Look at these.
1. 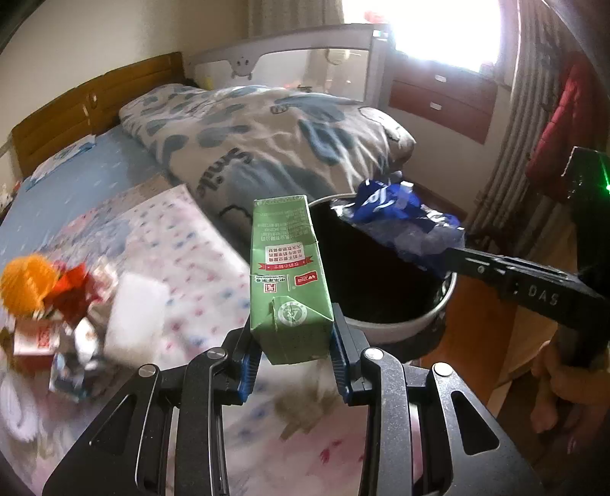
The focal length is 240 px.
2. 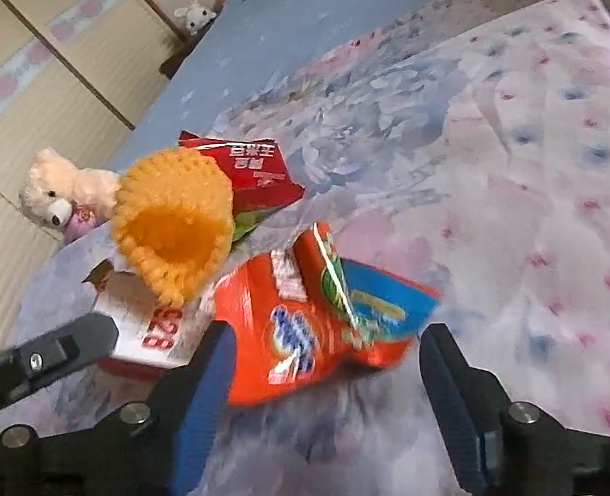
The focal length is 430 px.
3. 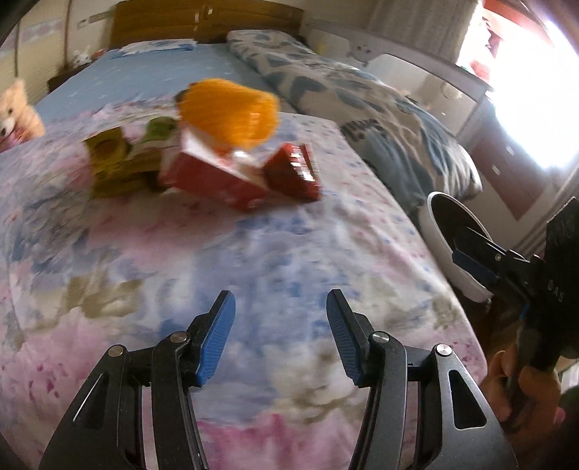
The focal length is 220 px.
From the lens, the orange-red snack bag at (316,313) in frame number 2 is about 15.2 cm away.
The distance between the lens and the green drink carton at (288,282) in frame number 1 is 9.9 cm.
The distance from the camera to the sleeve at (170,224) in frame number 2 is 16.6 cm.
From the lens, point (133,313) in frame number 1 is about 15.6 cm away.
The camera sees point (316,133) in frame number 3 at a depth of 34.3 cm.
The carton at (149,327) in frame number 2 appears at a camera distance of 18.9 cm.
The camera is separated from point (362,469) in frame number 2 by 13.7 cm.
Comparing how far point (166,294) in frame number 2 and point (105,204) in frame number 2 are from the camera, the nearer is point (166,294) in frame number 2.
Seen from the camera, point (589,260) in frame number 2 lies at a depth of 12.6 cm.
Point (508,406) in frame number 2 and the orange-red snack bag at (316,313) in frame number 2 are 8.5 cm apart.
